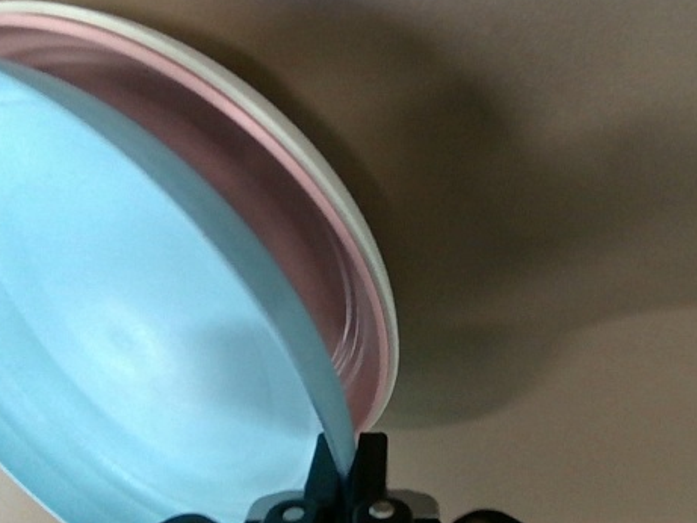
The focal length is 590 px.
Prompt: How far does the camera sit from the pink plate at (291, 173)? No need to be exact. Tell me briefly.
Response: Approximately 6 inches.

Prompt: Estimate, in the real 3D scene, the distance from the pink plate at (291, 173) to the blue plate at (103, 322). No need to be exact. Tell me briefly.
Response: Somewhere around 4 inches.

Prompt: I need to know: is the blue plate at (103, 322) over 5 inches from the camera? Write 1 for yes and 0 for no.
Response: 1

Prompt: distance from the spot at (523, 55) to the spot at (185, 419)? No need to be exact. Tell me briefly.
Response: I get 6 inches.

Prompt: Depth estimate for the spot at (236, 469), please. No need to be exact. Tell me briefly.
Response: 8 inches, roughly.

